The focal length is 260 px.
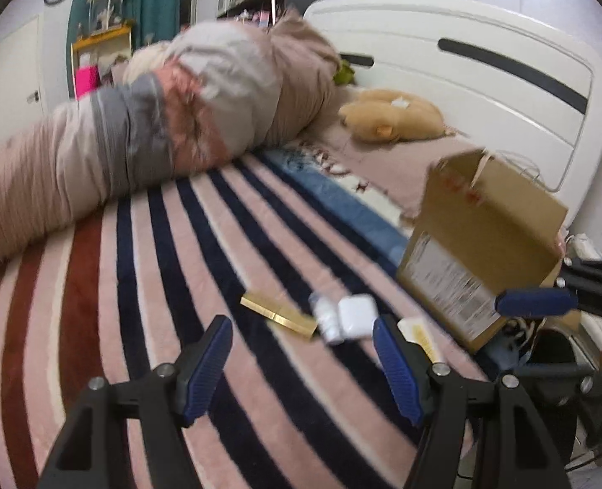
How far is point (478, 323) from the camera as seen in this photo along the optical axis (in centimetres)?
22.2

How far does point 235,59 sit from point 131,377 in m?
0.54

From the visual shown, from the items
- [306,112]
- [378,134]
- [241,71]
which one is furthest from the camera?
[306,112]

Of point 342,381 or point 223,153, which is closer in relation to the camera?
point 342,381

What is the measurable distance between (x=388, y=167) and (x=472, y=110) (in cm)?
44.6

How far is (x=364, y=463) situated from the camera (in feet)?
0.52

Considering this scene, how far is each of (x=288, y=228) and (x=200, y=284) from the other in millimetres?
162

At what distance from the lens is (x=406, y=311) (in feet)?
0.95

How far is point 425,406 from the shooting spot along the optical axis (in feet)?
0.20

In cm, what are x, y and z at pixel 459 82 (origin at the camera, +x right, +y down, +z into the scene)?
(49.6, -51.6, 57.6)

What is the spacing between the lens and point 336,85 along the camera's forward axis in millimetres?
781

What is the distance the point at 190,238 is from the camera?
370 millimetres

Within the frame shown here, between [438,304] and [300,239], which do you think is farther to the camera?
[300,239]

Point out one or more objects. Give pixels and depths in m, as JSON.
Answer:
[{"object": "white case", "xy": [358, 315], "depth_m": 0.267}, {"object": "flat gold bar", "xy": [278, 315], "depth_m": 0.262}, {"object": "striped blanket", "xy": [145, 269], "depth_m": 0.314}, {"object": "small white bottle", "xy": [327, 317], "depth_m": 0.261}, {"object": "cream packet", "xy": [419, 336], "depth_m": 0.245}, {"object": "cardboard box", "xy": [484, 235], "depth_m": 0.184}]

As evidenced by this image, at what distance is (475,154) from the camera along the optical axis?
0.836 ft

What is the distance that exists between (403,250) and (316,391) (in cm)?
24.9

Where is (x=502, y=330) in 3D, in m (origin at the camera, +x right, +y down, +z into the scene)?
(0.279, 0.117, 0.260)

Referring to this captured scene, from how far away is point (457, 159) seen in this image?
0.24 m
